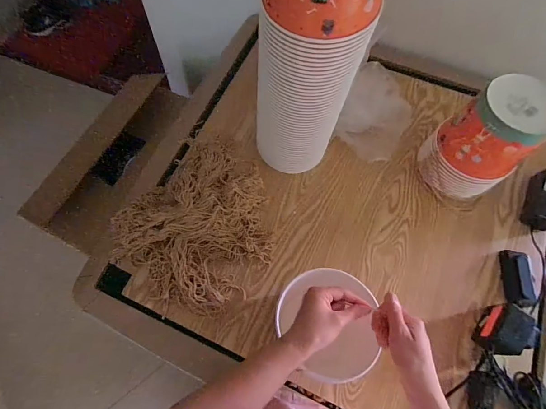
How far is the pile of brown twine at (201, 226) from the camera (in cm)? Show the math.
Endpoints: (148, 281), (260, 177)
Physical size: about 31.7 cm
Size in pixels = sqrt((260 - 148)^2 + (281 - 177)^2) = 153 px
Focal length: about 320 px
Distance from the camera = focal length * physical size / size in pixels = 320 * 31.7 / 153 = 66.3 cm
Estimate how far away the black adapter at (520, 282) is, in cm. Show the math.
Endpoints: (511, 250), (522, 308)
Physical size: about 11.6 cm
Size in pixels = sqrt((522 - 511)^2 + (308 - 250)^2) = 59 px
Distance from the camera = focal length * physical size / size in pixels = 320 * 11.6 / 59 = 62.9 cm
